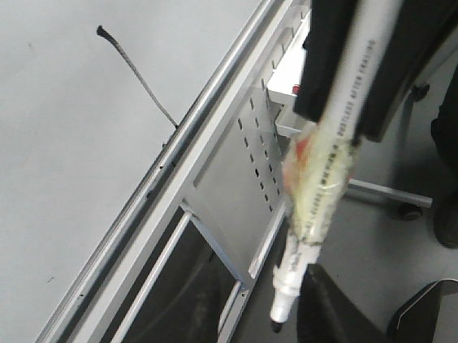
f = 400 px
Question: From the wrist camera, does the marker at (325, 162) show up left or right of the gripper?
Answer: right

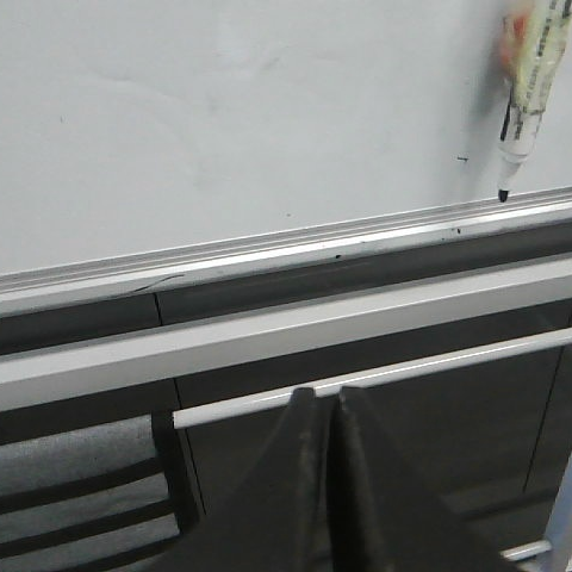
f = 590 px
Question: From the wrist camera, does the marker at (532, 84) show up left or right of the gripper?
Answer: right

